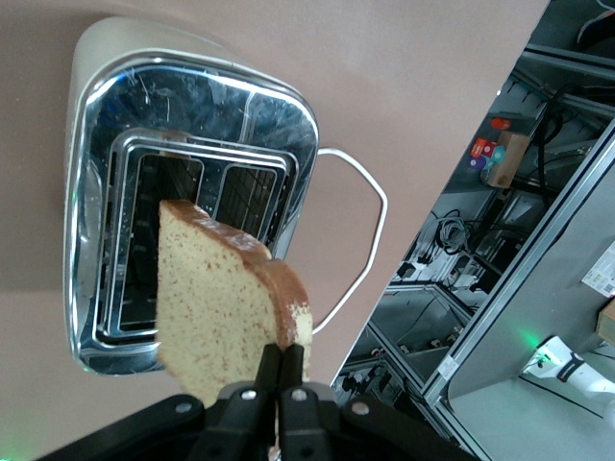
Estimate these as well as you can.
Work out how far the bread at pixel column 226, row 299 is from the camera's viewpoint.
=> 186 mm
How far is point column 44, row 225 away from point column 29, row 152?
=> 79 mm
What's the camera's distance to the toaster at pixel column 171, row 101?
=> 210 mm
